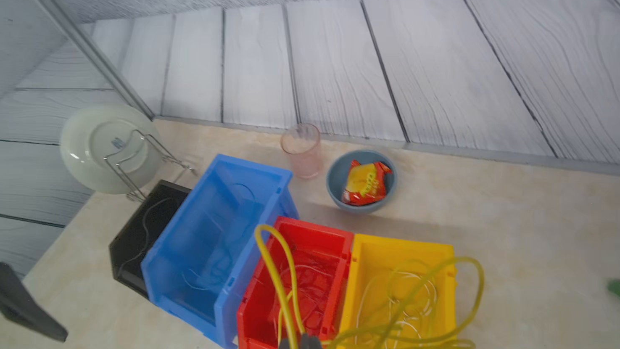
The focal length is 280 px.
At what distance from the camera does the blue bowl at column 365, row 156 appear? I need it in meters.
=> 0.507
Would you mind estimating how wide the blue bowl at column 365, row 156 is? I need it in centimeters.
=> 11.6
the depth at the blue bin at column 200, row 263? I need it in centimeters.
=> 48.3
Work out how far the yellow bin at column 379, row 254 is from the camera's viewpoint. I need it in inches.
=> 15.0
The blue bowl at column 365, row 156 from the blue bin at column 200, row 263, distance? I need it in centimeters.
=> 33.6
